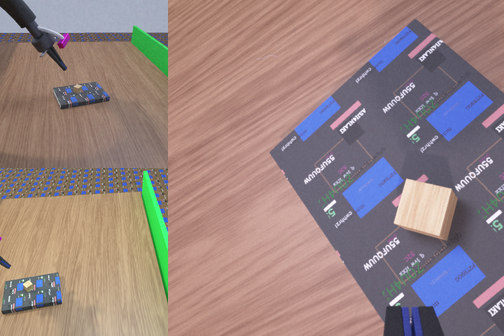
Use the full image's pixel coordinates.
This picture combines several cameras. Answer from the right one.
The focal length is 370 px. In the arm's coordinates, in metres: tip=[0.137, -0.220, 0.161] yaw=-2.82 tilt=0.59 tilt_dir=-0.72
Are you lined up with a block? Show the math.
Block: pixel (426, 208)
Spot straight below the gripper: (454, 305)
Gap right in the image ≈ -0.008 m
Gap up in the image ≈ 0.051 m
Image right, in the arm's axes = (cos(yaw), sin(yaw)) = (cos(-2.82), sin(-2.82)) = (-0.949, -0.316)
Image up, in the arm's axes = (-sin(yaw), cos(yaw)) = (0.316, -0.949)
Move = gap right × image right + gap up × image up = -0.008 × (-0.949, -0.316) + 0.051 × (0.316, -0.949) = (0.024, -0.046) m
Goal = tip + move = (0.137, -0.220) + (0.024, -0.046) = (0.161, -0.266) m
Length of the move = √(0.024² + (-0.046)²) = 0.052 m
Lined up (within 0.02 m)? 0.052 ≥ 0.02, so no
